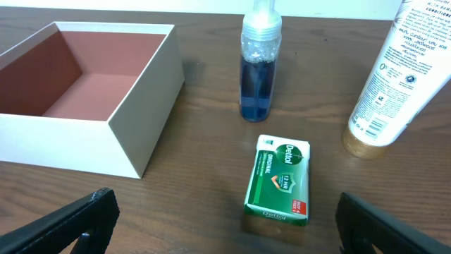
Q: How far left/right must the TCP travel to sit in line with the tube at (411, 73)?
A: Right: 15.2 cm
Q: How much reach is still needed along the approach axis to get level with the tube at (411, 73)?
A: 11.5 cm
Q: In the end effector frame, what up/down move lines me up with the tube at (411, 73)?
A: Up: 3.4 cm
